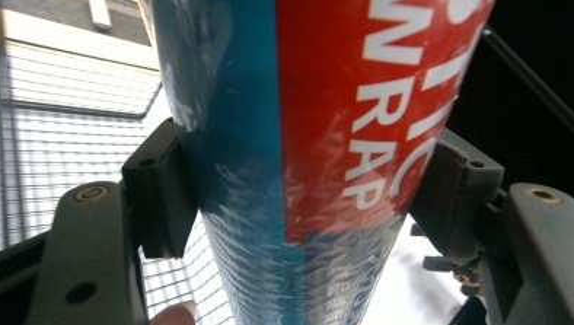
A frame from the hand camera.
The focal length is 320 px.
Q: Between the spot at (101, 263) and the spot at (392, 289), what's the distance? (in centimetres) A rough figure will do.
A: about 55 centimetres
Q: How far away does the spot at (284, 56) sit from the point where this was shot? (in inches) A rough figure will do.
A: about 2 inches
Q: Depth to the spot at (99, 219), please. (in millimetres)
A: about 63 millimetres
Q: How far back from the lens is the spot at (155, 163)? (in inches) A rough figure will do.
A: about 3 inches
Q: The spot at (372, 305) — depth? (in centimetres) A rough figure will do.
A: about 47 centimetres
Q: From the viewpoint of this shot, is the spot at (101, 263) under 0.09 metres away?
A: yes
